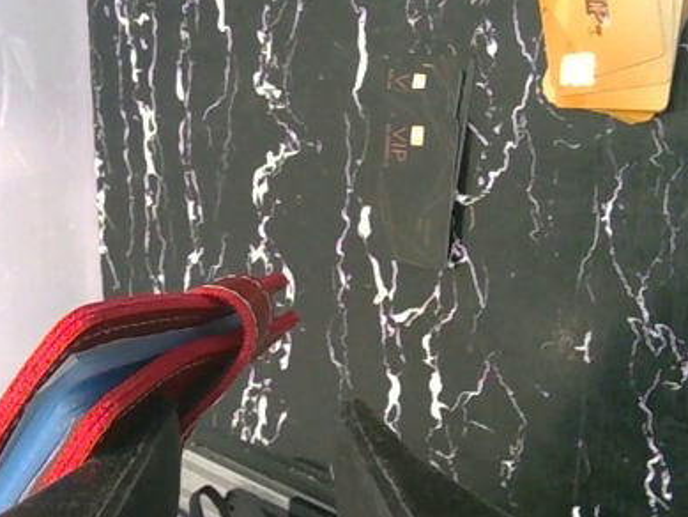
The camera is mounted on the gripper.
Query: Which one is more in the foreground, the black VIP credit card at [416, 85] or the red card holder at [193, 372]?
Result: the red card holder
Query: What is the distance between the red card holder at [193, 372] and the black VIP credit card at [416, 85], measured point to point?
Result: 0.349 meters
